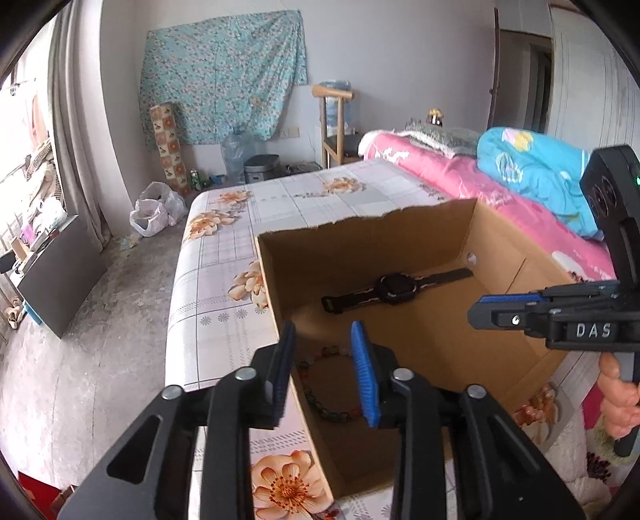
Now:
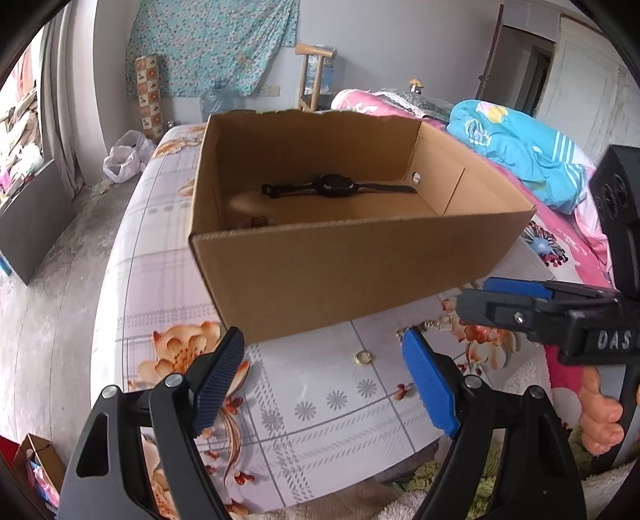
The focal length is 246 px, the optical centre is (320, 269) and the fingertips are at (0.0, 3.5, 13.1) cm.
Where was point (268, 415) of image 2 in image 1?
[360, 517]
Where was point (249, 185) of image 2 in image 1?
[306, 293]
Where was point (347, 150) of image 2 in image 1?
[406, 245]
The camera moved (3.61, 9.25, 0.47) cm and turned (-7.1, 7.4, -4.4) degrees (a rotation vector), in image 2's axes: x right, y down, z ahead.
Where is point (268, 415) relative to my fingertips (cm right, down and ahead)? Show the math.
Match in image 1: (360, 517)
Lens distortion: too large to triangulate
Estimated depth ≈ 14.3 cm
Right of the camera ≈ -3.5 cm
Down from the camera ≈ 9.8 cm
From the fingertips = (right, down, depth) - fingertips = (-3.5, 9.8, 14.3) - (0.0, 3.5, 13.1) = (-3.5, 6.3, 1.2) cm
Between the fingers? no
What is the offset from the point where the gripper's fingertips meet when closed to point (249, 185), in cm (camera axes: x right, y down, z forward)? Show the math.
Match in image 1: (306, 293)
Lens distortion: too large to triangulate
Estimated depth ≈ 29.5 cm
Right of the camera ≈ -9.2 cm
Down from the camera ≈ -10.9 cm
From the fingertips = (right, down, depth) - fingertips = (-9.2, -10.9, 29.5) - (0.0, 3.5, 13.1) = (-9.2, -14.4, 16.4) cm
Between the fingers? no
